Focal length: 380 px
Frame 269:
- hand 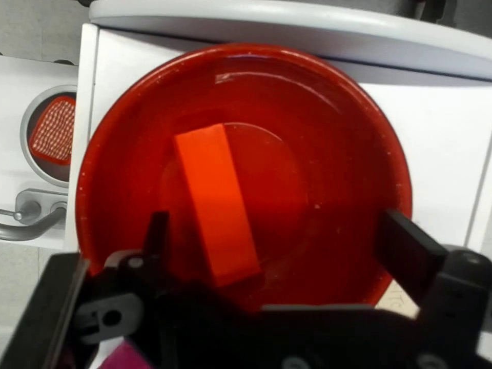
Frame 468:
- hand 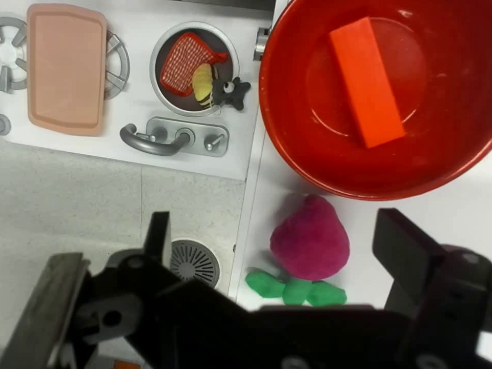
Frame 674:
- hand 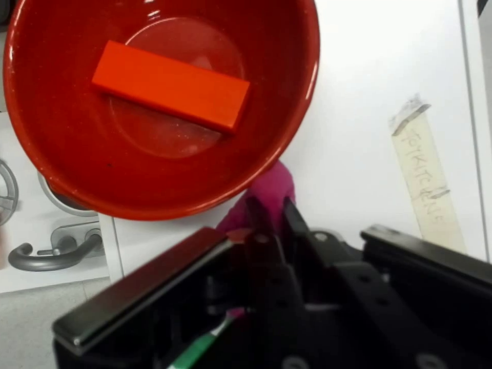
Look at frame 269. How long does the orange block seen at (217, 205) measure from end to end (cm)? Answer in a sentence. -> The estimate for the length of the orange block seen at (217, 205) is 9.0 cm.
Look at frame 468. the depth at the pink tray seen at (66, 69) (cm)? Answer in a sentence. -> The depth at the pink tray seen at (66, 69) is 69.0 cm.
